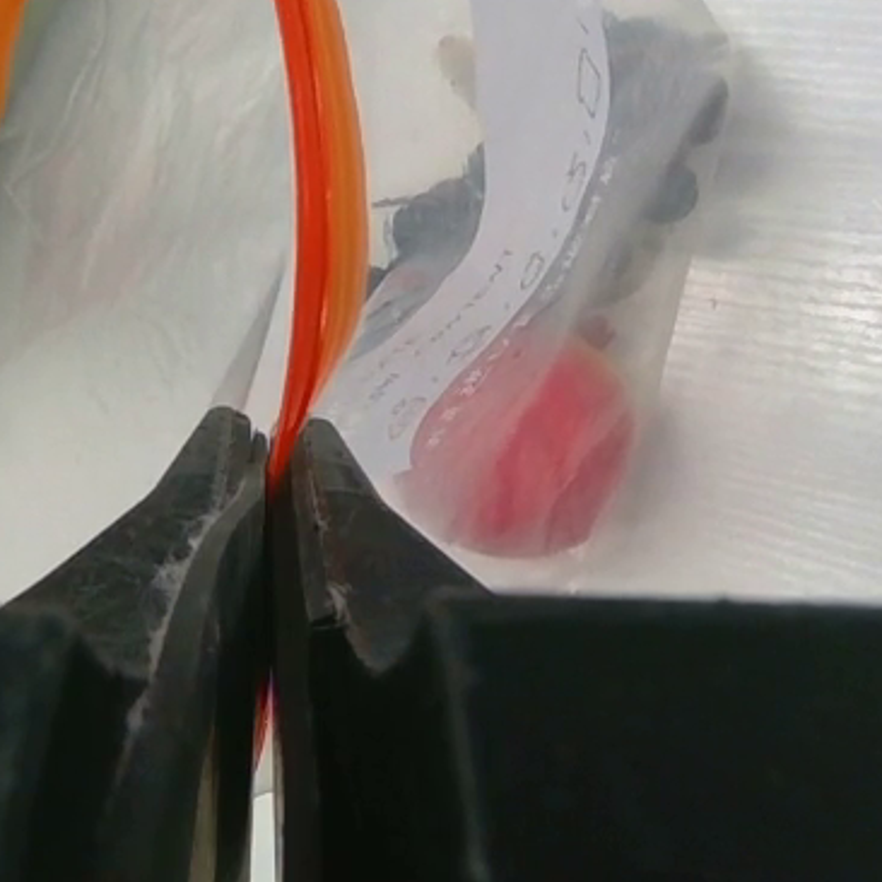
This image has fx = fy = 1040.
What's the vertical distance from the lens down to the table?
about 13.7 inches

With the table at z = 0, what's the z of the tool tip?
about 8.7 inches

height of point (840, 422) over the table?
about 0.0 inches

